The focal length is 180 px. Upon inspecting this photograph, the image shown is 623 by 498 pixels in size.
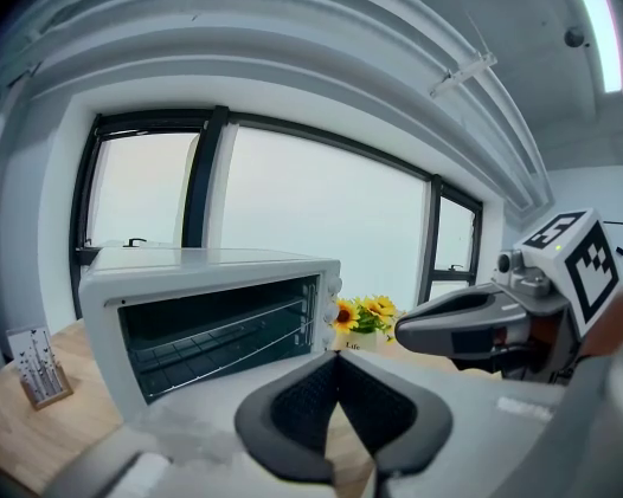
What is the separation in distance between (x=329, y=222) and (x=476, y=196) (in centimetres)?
168.2

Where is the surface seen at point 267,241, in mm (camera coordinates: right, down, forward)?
(-268, -44, 1068)

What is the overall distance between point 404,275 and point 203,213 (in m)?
1.47

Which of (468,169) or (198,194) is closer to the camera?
(198,194)

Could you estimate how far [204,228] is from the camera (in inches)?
35.89

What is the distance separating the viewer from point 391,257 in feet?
4.24

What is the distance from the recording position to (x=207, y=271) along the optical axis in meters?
0.17

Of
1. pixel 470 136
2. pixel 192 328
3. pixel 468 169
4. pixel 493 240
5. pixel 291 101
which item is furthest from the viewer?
pixel 493 240

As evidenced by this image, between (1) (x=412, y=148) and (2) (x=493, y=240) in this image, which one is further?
(2) (x=493, y=240)

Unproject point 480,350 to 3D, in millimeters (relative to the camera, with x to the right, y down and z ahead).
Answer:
(115, 70, 80)

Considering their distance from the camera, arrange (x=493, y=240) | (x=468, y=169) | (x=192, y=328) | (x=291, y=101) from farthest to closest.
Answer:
1. (x=493, y=240)
2. (x=468, y=169)
3. (x=291, y=101)
4. (x=192, y=328)

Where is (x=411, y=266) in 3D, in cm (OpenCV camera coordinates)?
(83.5, 14.4, 135.2)

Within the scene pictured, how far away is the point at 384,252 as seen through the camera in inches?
50.10

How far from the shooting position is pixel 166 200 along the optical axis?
0.90m

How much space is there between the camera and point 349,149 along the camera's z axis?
3.661 feet

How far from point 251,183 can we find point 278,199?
18.6cm

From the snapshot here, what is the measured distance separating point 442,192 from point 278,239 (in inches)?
56.83

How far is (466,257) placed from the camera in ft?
4.92

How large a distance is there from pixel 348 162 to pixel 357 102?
414 mm

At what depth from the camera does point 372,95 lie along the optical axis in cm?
78.7

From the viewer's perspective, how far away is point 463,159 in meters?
1.05

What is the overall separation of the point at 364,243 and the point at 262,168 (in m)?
0.83

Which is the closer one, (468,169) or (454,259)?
(468,169)
